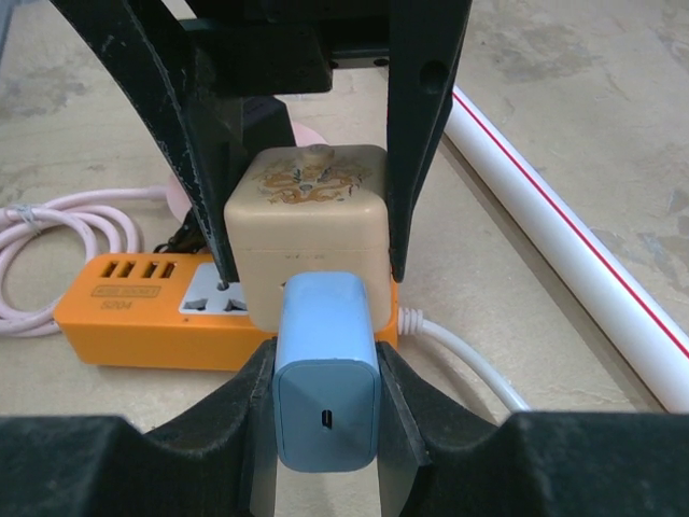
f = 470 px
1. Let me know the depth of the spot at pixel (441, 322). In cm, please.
23.5
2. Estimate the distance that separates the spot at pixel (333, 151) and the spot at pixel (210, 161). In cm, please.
4.9
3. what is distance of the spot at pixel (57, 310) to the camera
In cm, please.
21.2
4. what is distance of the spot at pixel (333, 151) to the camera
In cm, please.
18.5
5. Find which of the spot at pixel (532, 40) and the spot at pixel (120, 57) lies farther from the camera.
spot at pixel (532, 40)
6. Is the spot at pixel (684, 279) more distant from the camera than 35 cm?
No
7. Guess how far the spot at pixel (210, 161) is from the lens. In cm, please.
16.1
